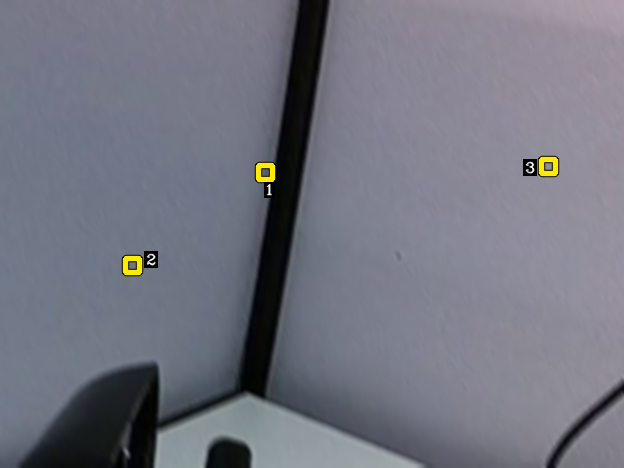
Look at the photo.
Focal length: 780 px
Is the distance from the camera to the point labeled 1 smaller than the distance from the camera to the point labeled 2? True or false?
false
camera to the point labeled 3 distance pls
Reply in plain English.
Relative to the camera, the point labeled 3 sits at a depth of 0.875 m.
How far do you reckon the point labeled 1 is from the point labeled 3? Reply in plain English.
The segment joining the point labeled 1 and the point labeled 3 has a length of 0.364 m.
